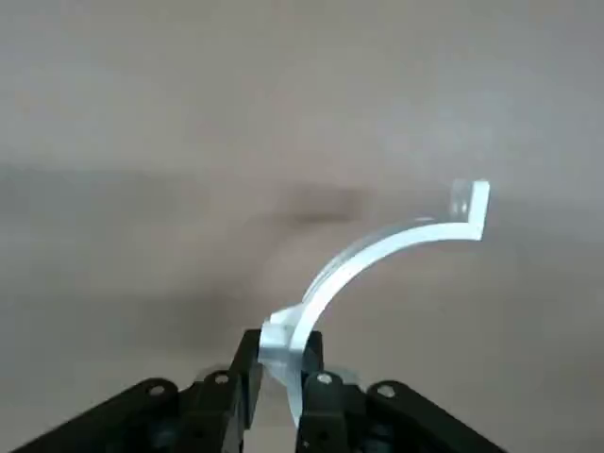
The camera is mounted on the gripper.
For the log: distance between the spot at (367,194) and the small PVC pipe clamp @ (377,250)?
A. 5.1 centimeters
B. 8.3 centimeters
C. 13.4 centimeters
B
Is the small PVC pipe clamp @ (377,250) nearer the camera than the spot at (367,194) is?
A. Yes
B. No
A
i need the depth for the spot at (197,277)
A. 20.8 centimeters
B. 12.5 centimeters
A
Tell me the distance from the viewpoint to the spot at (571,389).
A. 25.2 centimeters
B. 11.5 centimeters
A
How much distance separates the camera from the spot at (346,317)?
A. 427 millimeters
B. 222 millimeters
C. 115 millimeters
B
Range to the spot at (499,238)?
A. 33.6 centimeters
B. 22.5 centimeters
B
